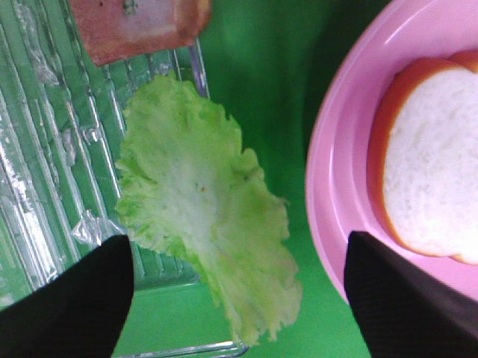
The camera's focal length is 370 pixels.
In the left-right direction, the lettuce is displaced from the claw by 17 millimetres left.
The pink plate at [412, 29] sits 124 millimetres from the gripper's fingertips.
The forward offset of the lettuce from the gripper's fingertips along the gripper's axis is 39 millimetres.
